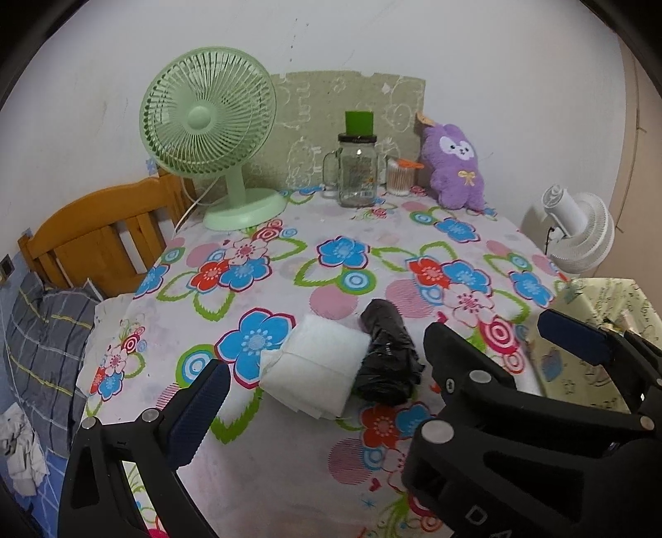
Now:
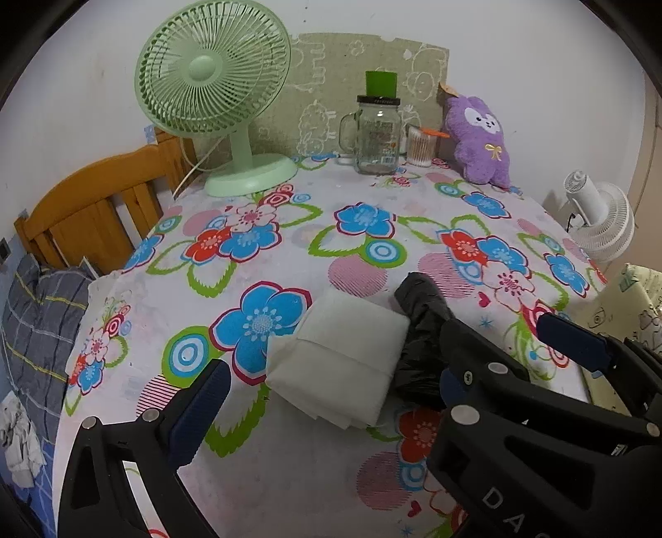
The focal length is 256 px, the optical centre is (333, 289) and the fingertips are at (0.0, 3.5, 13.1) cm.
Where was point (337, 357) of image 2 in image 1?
[312, 365]
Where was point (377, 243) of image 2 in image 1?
[352, 273]
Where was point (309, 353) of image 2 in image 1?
[292, 363]
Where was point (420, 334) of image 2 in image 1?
[376, 347]
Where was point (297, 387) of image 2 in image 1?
[283, 388]
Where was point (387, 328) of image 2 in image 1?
[353, 344]
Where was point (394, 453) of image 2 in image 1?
[358, 440]
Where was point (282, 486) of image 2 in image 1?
[271, 464]
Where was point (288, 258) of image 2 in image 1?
[277, 288]
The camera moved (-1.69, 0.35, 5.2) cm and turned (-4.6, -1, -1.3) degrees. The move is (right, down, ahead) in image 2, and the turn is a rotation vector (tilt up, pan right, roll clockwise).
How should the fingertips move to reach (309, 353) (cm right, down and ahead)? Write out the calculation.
Same point in image 1: (292, 363)
Lens distortion: too large to triangulate
Estimated depth: about 14.4 cm
Right of the camera = (x - centre x) * depth / focal length = (309 - 333) * 14.4 / 256 = -1.4 cm
Down from the camera = (y - centre y) * depth / focal length = (353 - 289) * 14.4 / 256 = 3.6 cm
From the fingertips = (right, down, depth) - fingertips = (-1.4, 3.6, 14.4) - (0.0, 3.5, 13.1) = (-1.4, 0.1, 1.3) cm
Between the fingers? maybe
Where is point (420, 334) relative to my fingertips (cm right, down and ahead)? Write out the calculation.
Same point in image 1: (376, 347)
Lens distortion: too large to triangulate
Estimated depth: about 14.9 cm
Right of the camera: about 5.4 cm
Down from the camera: about 2.8 cm
From the fingertips = (right, down, depth) - fingertips = (5.4, 2.8, 14.9) - (0.0, 3.5, 13.1) = (5.4, -0.7, 1.8) cm
Between the fingers? no
